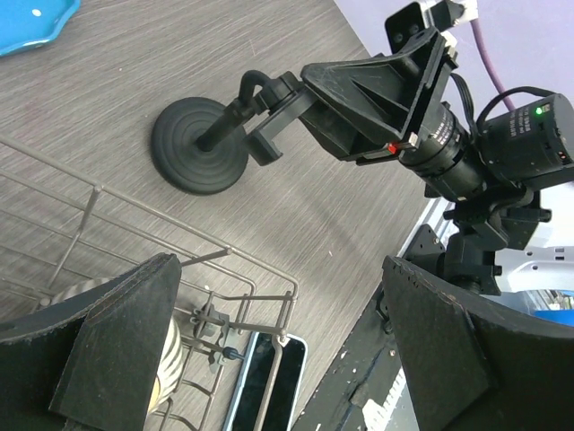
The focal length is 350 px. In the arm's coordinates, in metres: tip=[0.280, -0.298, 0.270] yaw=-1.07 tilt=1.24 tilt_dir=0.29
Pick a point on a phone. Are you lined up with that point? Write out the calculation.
Phone: at (254, 374)
Spot straight below the gripper: (149, 298)
Gap right in the image ≈ 0.118 m
Gap up in the image ≈ -0.078 m
Image right, in the arm's axes = (cos(yaw), sin(yaw)) = (cos(-1.07), sin(-1.07)) = (0.480, -0.877)
Image up, in the arm's axes = (-sin(yaw), cos(yaw)) = (0.877, 0.480)
Move = gap right × image right + gap up × image up = 0.118 × (0.480, -0.877) + (-0.078) × (0.877, 0.480) = (-0.012, -0.141) m
New position = tip + move = (0.280, -0.298) + (-0.012, -0.141) = (0.268, -0.439) m
Length of the move = √((-0.012)² + (-0.141)²) = 0.142 m
Lined up (within 0.02 m)? 0.142 ≥ 0.02, so no
